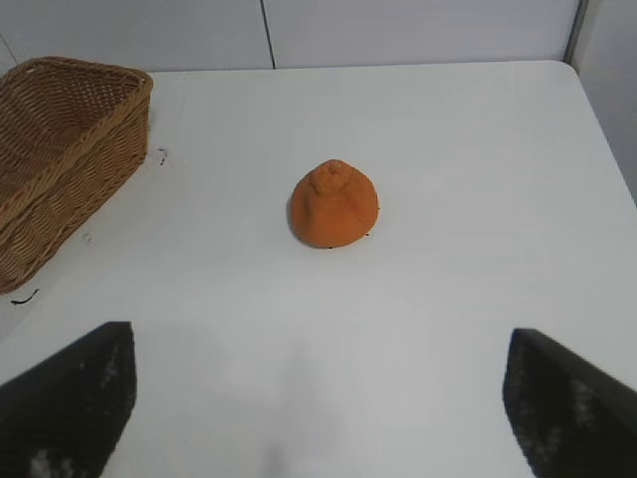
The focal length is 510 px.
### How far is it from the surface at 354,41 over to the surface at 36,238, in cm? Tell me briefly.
The distance separating the surface at 354,41 and the surface at 36,238 is roughly 44.6 cm.

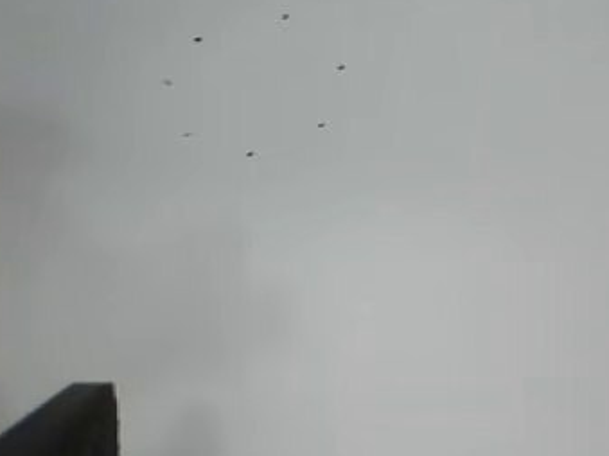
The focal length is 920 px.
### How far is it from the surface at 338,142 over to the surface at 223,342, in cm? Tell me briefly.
The distance separating the surface at 338,142 and the surface at 223,342 is roughly 11.1 cm.

